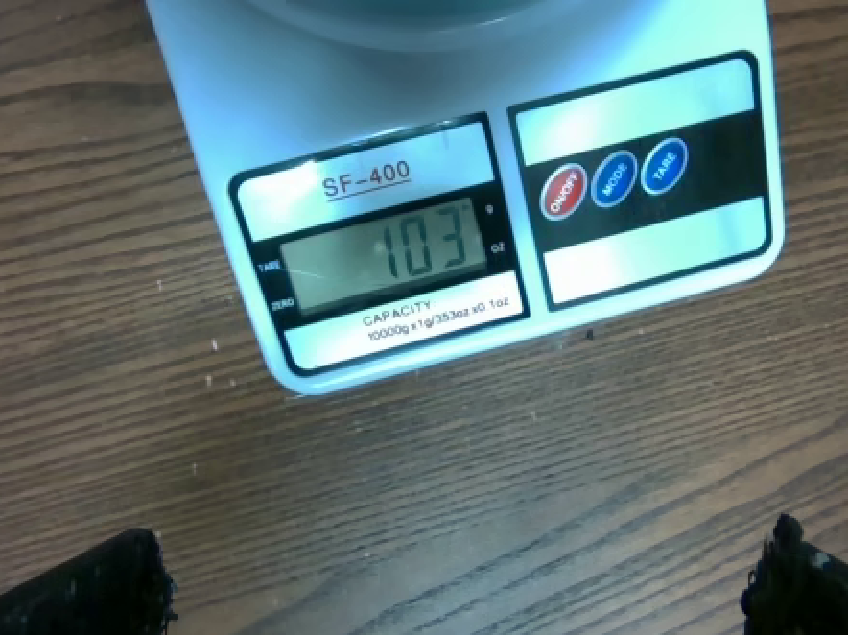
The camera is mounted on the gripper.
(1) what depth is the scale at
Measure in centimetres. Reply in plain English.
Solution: 16.2 cm, roughly.
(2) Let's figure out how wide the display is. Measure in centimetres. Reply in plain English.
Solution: I'd put it at 1.9 cm.
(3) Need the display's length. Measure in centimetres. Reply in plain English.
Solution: Looks like 5.1 cm.
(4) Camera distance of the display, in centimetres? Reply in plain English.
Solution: It's 16.6 cm away.
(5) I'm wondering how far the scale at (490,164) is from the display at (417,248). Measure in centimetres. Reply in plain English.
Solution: Looks like 2.9 cm.
